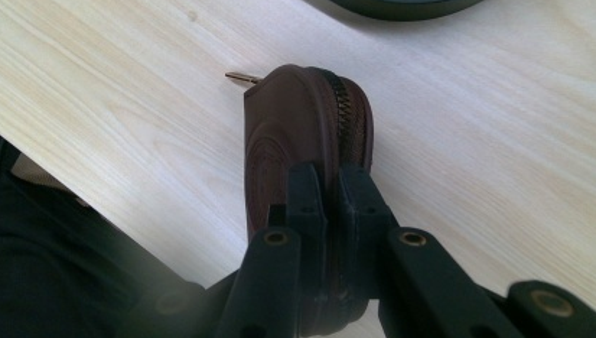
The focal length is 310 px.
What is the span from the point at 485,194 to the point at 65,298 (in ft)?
1.09

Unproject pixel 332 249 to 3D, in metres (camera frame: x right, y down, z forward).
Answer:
(0.011, 0.025, 0.096)

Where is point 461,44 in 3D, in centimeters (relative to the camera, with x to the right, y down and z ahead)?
(8.3, -6.4, 15.9)

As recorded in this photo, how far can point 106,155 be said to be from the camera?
213 mm

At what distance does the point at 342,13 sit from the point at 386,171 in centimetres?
8.9

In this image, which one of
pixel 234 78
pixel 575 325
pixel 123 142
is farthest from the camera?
pixel 123 142

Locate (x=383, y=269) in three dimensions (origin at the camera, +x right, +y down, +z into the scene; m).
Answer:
(0.020, 0.024, 0.075)

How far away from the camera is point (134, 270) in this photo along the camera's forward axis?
0.27 m

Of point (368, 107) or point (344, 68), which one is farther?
point (344, 68)

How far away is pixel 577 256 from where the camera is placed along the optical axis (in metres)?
0.17

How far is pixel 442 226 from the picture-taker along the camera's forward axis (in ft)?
0.58

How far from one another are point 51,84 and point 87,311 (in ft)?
0.61

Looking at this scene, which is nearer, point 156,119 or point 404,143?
point 404,143

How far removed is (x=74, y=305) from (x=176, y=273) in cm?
12.3

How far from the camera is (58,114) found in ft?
0.70

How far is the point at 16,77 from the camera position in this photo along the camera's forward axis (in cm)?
21.7

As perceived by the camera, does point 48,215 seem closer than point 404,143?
No

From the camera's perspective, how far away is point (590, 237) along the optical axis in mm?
164

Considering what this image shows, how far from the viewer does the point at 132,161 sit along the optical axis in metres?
0.21

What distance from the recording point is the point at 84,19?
0.20 m

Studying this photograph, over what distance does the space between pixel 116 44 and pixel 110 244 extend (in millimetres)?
174

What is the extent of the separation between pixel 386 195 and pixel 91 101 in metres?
0.20

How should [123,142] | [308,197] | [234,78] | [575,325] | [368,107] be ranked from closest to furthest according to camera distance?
[575,325] < [308,197] < [368,107] < [234,78] < [123,142]
